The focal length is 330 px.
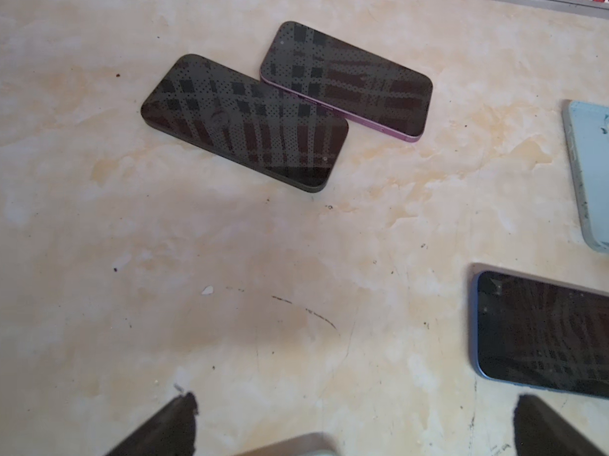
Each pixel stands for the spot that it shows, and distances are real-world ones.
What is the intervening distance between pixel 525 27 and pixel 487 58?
0.079 metres

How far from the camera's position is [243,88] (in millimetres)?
280

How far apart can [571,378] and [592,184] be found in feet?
0.554

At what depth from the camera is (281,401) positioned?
20.8cm

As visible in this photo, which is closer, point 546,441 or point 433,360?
point 546,441

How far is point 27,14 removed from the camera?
30.4 centimetres

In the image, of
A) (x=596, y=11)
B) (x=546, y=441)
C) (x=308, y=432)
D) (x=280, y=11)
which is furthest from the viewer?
(x=596, y=11)

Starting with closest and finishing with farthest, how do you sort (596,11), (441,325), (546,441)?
(546,441) → (441,325) → (596,11)

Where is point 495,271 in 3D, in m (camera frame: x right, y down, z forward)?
(0.150, 0.032, 0.241)

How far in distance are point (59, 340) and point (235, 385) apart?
0.340 ft

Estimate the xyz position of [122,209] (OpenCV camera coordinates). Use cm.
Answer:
(-12.1, -1.2, 24.8)

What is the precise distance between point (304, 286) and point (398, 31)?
26.0cm

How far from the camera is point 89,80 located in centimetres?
28.5

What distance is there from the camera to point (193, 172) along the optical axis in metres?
0.260

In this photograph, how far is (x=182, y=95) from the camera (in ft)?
0.900

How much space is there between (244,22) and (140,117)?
4.98 inches

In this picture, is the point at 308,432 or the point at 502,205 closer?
the point at 308,432

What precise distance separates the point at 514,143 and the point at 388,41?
0.153m

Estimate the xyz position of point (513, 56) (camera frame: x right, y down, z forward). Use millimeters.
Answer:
(223, -171, 324)

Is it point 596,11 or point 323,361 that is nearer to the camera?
point 323,361

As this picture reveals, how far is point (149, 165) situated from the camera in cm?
26.1

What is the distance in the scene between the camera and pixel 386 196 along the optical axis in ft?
0.851

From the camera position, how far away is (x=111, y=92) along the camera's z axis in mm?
282
